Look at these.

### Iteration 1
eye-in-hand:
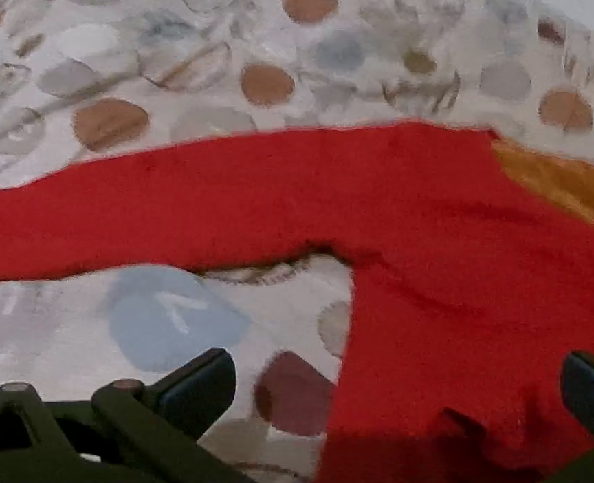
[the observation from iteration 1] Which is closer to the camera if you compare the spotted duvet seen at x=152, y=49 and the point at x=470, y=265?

The point at x=470, y=265

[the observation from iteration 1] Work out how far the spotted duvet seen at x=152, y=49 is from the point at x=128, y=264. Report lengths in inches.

Approx. 10.3 inches


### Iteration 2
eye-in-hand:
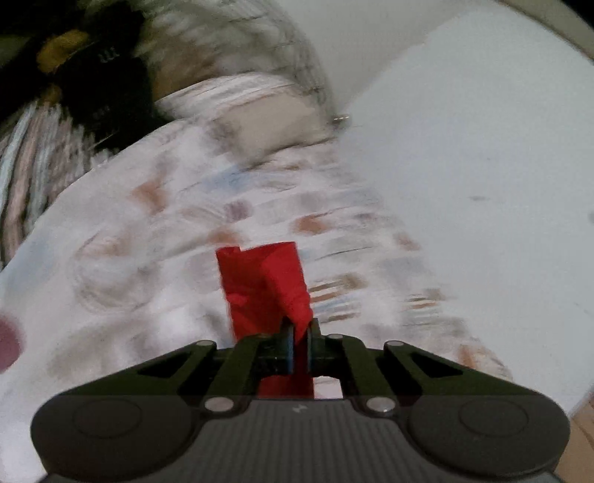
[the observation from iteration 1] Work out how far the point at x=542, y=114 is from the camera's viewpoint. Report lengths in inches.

Approx. 17.7 inches

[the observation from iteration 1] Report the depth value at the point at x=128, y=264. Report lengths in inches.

Approx. 10.3 inches

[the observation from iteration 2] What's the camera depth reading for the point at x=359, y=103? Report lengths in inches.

Approx. 62.2 inches

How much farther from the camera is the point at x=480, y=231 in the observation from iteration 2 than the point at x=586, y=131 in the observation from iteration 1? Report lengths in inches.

30.7 inches

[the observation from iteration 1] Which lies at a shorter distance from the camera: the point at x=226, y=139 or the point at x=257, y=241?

The point at x=257, y=241

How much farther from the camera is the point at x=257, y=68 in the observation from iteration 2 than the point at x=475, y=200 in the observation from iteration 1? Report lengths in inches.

26.7 inches

